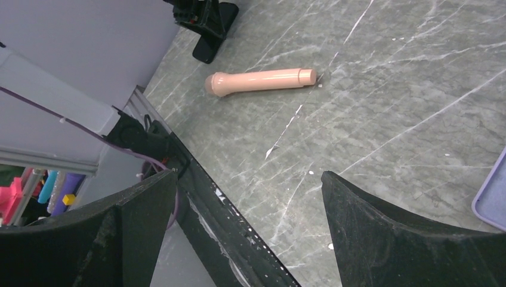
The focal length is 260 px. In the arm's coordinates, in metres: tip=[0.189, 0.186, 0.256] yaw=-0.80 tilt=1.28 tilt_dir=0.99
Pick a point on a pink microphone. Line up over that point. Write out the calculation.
Pink microphone: at (224, 84)
Going straight down, the gripper lands at: (364, 207)
Error right in the picture ≈ -0.220 m
Error up in the picture ≈ 0.241 m
Picture right, in the arm's axes = (cos(yaw), sin(yaw)) = (cos(-0.80), sin(-0.80)) = (0.697, -0.717)
Picture up, in the arm's axes = (-sin(yaw), cos(yaw)) = (0.717, 0.697)
Move = error right * picture right + error up * picture up = -0.220 * (0.697, -0.717) + 0.241 * (0.717, 0.697) = (0.019, 0.326) m
Target = tip + move = (0.189, 0.186) + (0.019, 0.326) = (0.208, 0.512) m
Length of the move = sqrt(0.019^2 + 0.326^2) = 0.327 m
Lined up already (within 0.02 m)? 0.327 >= 0.02, so no
